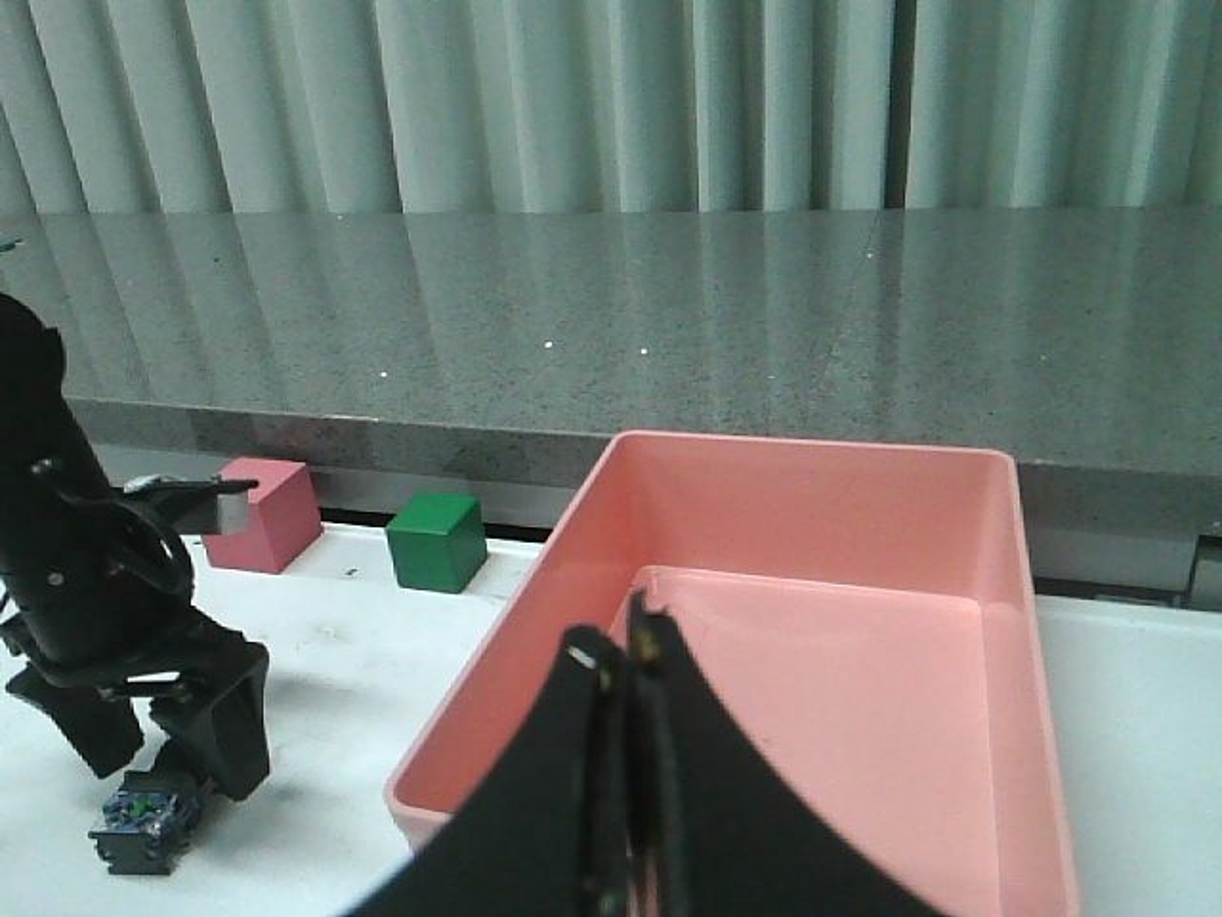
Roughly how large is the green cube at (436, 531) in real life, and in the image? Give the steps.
Actual span: about 6.7 cm
Endpoints: (436, 493), (436, 591)
Span in pixels = 591 - 493 = 98 px
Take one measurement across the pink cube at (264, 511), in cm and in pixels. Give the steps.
Actual span: about 8.0 cm
Endpoints: (260, 570), (269, 461)
Span in pixels = sqrt((269 - 260)^2 + (570 - 461)^2) = 109 px
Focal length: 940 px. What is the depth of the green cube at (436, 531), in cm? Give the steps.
Distance from the camera = focal length * actual span / span in pixels = 940 * 6.7 / 98 = 64.3 cm
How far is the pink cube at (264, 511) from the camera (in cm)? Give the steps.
Distance from the camera = focal length * actual span / span in pixels = 940 * 8.0 / 109 = 69.0 cm
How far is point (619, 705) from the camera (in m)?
0.10
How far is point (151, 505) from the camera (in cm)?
44.4
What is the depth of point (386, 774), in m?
0.50
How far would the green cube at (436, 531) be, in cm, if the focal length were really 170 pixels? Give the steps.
Distance from the camera = focal length * actual span / span in pixels = 170 * 6.7 / 98 = 11.6 cm
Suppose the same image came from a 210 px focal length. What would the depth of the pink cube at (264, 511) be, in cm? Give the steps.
Distance from the camera = focal length * actual span / span in pixels = 210 * 8.0 / 109 = 15.4 cm
